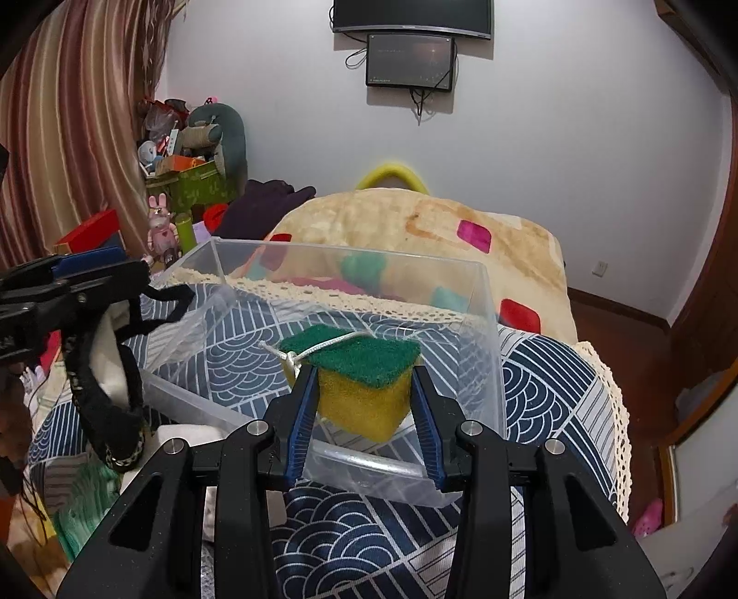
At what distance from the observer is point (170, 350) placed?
0.221 meters

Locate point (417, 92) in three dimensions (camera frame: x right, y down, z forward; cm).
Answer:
(26.6, -100.1, 104.3)

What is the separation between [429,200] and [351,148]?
873mm

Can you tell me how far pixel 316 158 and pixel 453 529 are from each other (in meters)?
1.629

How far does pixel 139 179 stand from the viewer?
118.9cm

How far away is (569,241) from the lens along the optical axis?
4.015ft

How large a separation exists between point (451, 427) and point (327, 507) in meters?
0.106

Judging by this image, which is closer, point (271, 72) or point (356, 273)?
point (356, 273)

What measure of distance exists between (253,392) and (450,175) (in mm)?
1388

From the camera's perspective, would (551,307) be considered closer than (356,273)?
No

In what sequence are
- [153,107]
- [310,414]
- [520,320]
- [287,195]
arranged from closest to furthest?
1. [310,414]
2. [520,320]
3. [287,195]
4. [153,107]

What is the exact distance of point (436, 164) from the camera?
1.257 m

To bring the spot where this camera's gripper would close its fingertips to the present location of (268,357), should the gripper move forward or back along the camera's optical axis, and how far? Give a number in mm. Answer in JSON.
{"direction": "forward", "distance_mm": 102}

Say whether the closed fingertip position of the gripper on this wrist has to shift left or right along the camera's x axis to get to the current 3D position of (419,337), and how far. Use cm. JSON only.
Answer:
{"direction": "right", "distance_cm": 5.0}

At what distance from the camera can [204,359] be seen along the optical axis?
22.6cm

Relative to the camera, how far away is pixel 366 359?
4.54 inches

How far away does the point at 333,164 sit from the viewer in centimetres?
140.9

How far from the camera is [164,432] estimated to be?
11.1 centimetres

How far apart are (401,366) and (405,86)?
4.490 feet

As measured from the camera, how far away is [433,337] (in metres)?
0.243

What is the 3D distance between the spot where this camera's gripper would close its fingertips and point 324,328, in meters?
0.034

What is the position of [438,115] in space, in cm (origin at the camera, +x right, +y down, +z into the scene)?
(36.7, -90.0, 109.8)

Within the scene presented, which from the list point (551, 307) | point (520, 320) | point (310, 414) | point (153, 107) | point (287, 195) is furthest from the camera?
point (153, 107)

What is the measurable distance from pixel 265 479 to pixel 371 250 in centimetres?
18.4

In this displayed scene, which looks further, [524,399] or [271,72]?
[271,72]

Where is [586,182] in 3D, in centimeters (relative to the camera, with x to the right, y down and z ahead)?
(114.2, -62.3, 100.0)

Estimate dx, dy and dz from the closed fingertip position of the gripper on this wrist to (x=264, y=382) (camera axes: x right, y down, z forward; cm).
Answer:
(-7.6, 2.3, 8.0)
